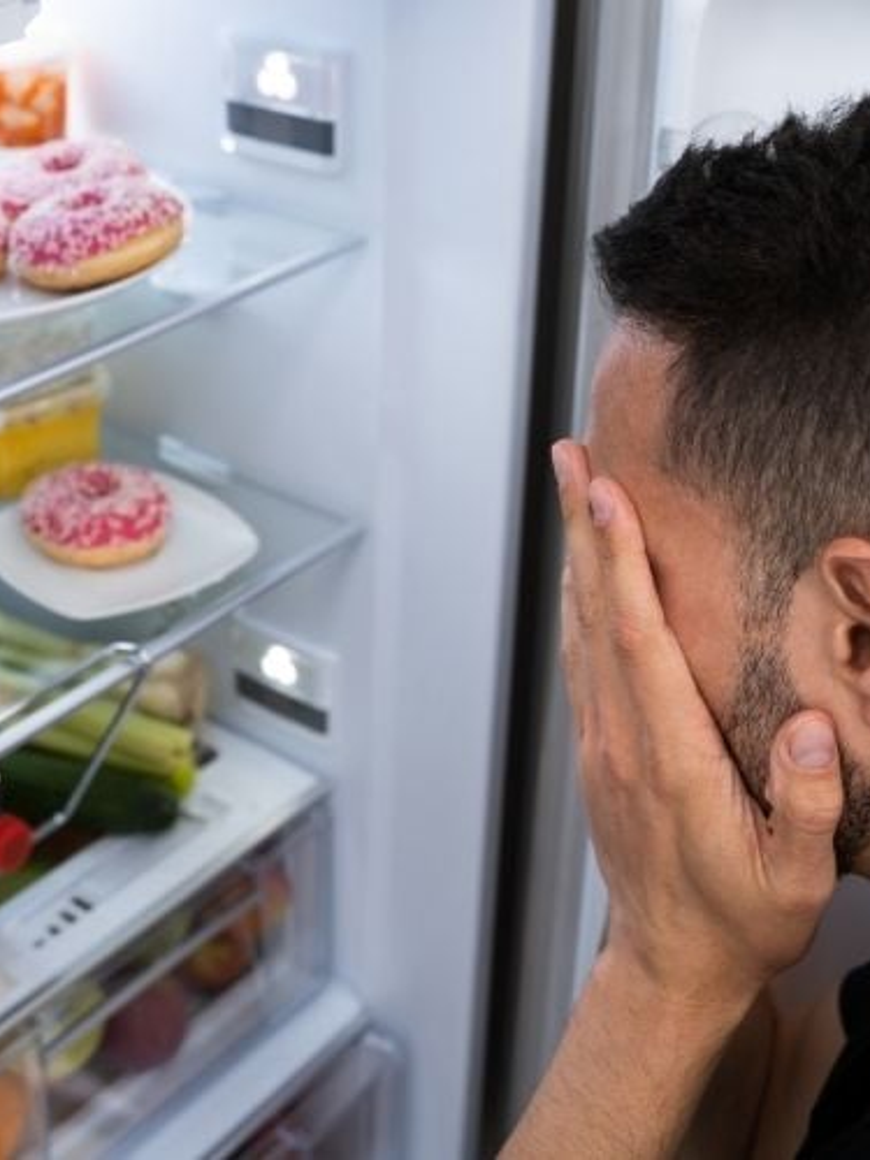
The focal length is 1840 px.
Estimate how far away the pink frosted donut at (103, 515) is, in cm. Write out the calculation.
Endpoints: (18, 515), (171, 515)
True span ≈ 12.4 cm
Span in the image = 171 − 18 = 153 px
Distance = focal length × true span / span in the image = 1840 × 12.4 / 153 = 149.1 cm
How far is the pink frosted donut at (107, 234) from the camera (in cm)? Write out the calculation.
Endpoints: (6, 261), (187, 210)
True span ≈ 13.0 cm
Span in the image = √((187 − 6)² + (261 − 210)²) = 188 px
Distance = focal length × true span / span in the image = 1840 × 13.0 / 188 = 127.2 cm
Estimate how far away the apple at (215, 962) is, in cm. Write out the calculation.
Endpoints: (190, 984), (256, 930)
True span ≈ 7.8 cm
Span in the image = √((256 − 190)² + (984 − 930)²) = 85 px
Distance = focal length × true span / span in the image = 1840 × 7.8 / 85 = 168.8 cm
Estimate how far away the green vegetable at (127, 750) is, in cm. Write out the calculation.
Endpoints: (38, 735), (193, 787)
True span ≈ 13.8 cm
Span in the image = √((193 − 38)² + (787 − 735)²) = 163 px
Distance = focal length × true span / span in the image = 1840 × 13.8 / 163 = 155.8 cm
